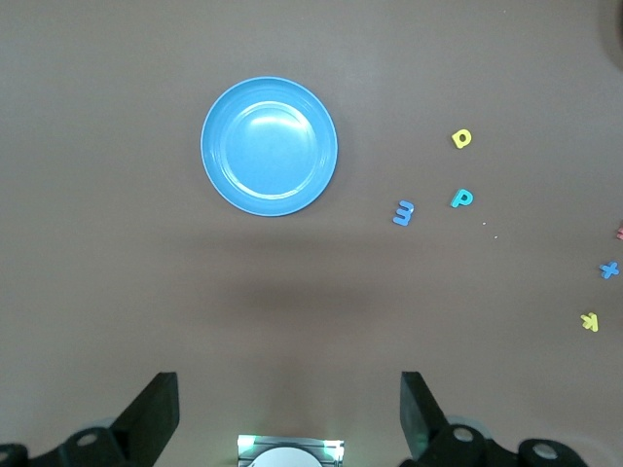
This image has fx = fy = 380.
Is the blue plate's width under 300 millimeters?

Yep

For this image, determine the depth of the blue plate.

Roughly 562 millimeters from the viewpoint.

